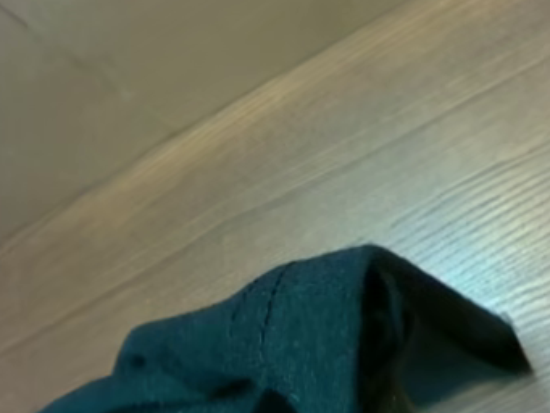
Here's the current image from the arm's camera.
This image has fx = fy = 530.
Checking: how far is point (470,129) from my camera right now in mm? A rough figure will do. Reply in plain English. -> 559 millimetres from the camera.
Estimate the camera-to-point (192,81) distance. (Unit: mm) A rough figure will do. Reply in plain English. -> I'd estimate 654 millimetres.
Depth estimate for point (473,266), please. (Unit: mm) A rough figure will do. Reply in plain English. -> Its depth is about 513 millimetres.
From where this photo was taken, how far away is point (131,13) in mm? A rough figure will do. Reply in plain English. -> Somewhere near 542 millimetres.
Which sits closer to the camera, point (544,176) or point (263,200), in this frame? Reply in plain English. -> Point (544,176) is closer.
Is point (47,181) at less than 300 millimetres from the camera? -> no
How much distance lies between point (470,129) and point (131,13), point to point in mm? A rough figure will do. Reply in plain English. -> My estimate is 381 millimetres.
